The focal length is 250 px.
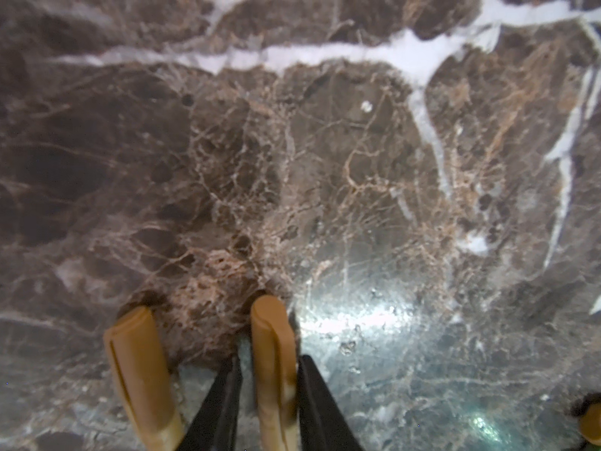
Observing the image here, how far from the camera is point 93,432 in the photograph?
86mm

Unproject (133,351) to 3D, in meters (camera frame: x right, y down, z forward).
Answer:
(-0.051, 0.036, 0.072)

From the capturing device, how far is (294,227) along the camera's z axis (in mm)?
87

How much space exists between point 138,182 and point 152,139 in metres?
0.013

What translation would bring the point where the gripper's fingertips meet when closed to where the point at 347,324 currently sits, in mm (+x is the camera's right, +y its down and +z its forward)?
(31, -14, 10)

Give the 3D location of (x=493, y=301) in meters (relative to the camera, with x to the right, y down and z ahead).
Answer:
(0.081, 0.030, 0.120)

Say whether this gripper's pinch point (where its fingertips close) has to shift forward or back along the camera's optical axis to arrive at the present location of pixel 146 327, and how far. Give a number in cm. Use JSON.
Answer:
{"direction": "back", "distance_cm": 2.1}

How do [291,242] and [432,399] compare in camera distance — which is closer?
[291,242]

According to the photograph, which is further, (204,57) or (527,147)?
(527,147)

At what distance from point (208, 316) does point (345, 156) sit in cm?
7.0

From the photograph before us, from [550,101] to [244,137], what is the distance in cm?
10.7

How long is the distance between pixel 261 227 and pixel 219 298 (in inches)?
1.11

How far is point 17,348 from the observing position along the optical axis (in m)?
0.071

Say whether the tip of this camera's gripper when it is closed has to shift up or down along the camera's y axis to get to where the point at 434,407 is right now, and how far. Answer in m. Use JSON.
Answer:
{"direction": "down", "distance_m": 0.030}

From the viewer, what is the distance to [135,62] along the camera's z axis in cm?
6.2

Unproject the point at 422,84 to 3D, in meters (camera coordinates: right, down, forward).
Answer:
(0.038, -0.042, 0.086)

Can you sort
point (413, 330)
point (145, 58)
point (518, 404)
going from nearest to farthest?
point (145, 58) → point (413, 330) → point (518, 404)

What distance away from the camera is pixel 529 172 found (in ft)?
0.349

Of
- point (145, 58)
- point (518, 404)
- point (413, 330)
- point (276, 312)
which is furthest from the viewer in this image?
point (518, 404)

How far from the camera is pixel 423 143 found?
0.299ft

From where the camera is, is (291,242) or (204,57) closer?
(204,57)

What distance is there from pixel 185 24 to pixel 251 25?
0.058 ft

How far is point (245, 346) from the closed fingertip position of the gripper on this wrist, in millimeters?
11

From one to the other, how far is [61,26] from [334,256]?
0.325 feet

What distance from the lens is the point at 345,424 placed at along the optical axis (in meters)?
0.065

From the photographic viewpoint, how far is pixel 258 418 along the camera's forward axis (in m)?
0.097

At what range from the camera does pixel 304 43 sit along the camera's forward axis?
0.073m
